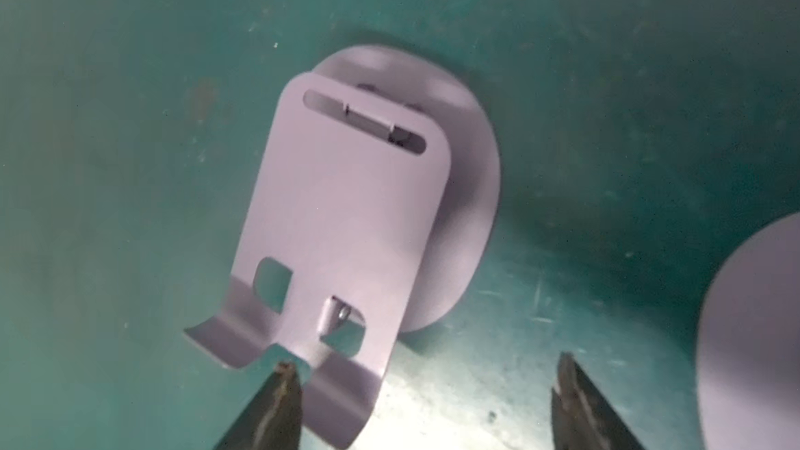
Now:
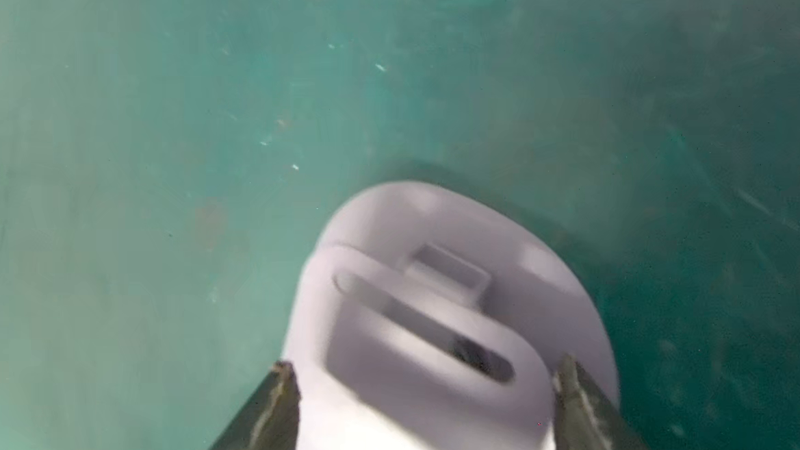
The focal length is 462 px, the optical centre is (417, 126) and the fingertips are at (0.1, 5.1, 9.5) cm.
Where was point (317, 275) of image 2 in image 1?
[290, 97]
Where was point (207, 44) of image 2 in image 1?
out of view
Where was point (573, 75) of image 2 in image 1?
out of view
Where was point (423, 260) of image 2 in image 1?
[368, 88]
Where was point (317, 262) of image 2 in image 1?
[290, 96]
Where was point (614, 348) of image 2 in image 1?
[500, 143]
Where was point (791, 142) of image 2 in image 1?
out of view
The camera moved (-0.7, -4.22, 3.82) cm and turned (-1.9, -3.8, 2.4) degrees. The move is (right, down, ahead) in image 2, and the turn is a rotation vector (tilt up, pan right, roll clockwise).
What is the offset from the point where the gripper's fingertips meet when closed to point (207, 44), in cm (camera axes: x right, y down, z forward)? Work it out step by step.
Match in image 1: out of view, so can't triangulate
Estimated depth ~ 15.3 cm
Right of the camera ~ -7.0 cm
Down from the camera ~ -2.5 cm
From the fingertips = (right, down, depth) - fingertips = (-7.0, -2.5, 15.3) - (0.1, 5.1, 9.5) = (-7.1, -7.6, 5.8) cm
Between the fingers? no
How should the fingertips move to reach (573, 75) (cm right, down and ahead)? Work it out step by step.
Match in image 1: out of view, so can't triangulate
Estimated depth ~ 9.7 cm
Right of the camera = (x - centre x) * depth / focal length = (573 - 417) * 9.7 / 462 = 3.3 cm
Down from the camera = (y - centre y) * depth / focal length = (75 - 126) * 9.7 / 462 = -1.1 cm
From the fingertips = (right, down, depth) - fingertips = (3.3, -1.1, 9.7) - (0.1, 5.1, 9.5) = (3.2, -6.2, 0.2) cm
Between the fingers? no
